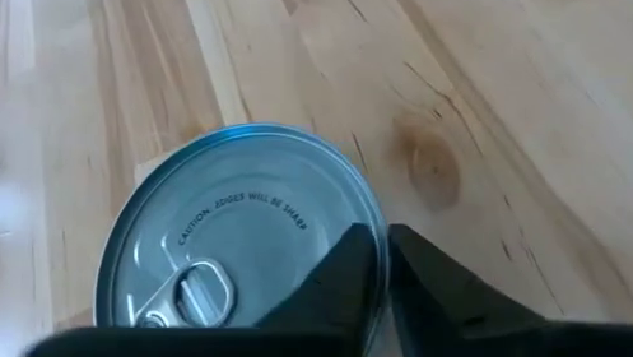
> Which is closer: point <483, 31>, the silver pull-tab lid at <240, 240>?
The closer one is the silver pull-tab lid at <240, 240>.
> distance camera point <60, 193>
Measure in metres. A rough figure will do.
It's about 0.19m away.
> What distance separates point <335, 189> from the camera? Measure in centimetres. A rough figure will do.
Around 12cm.
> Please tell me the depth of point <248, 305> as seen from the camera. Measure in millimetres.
The depth is 120mm.
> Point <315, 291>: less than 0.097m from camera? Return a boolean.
true
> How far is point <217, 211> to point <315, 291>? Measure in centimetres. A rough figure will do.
Straight line: 7cm.
